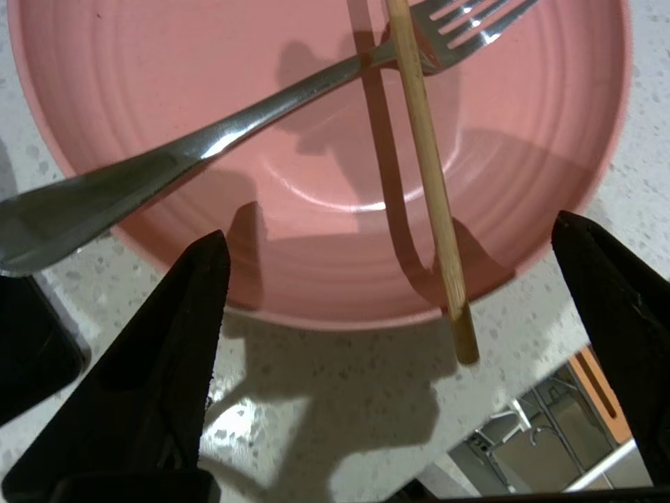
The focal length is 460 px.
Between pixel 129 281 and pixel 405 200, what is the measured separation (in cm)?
10.2

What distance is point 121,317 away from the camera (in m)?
0.16

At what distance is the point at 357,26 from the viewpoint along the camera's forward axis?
6.82 inches

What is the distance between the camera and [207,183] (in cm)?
16.3

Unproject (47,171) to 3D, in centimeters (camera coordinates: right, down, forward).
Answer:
(-10.2, -2.8, 16.8)

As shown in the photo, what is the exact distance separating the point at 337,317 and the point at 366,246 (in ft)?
0.11

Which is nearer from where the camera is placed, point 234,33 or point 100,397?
point 100,397

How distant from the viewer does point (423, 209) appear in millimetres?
166

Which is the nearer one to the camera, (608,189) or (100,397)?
(100,397)

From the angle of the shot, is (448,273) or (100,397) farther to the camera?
(448,273)

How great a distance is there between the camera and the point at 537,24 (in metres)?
0.17

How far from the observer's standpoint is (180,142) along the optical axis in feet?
0.46

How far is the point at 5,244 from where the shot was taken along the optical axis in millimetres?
129

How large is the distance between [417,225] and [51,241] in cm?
11.4

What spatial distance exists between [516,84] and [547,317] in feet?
0.29

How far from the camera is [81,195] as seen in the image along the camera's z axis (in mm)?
133

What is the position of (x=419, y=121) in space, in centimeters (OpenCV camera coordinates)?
(2.6, -4.0, 14.1)
